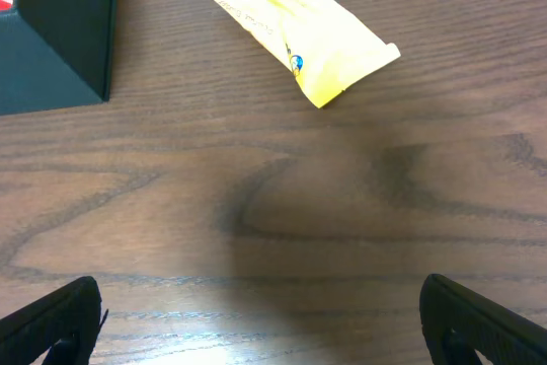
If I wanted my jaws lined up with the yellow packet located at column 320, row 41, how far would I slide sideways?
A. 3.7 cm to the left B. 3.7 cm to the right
B. 3.7 cm to the right
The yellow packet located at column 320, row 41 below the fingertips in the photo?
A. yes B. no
B. no
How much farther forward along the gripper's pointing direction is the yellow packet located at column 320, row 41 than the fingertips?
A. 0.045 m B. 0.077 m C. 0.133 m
C. 0.133 m
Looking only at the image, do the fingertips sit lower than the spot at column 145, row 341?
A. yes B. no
B. no
